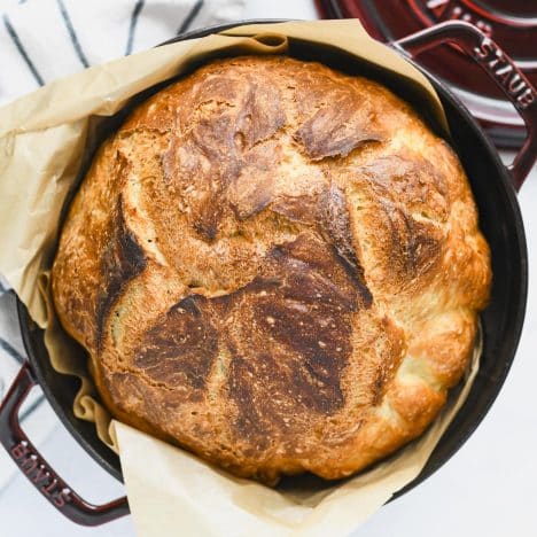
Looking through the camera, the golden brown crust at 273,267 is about 60.3 cm away.
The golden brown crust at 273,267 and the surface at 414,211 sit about 7.2 cm from each other.
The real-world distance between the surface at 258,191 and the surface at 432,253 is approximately 8.8 cm.
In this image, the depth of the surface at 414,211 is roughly 61.1 cm.
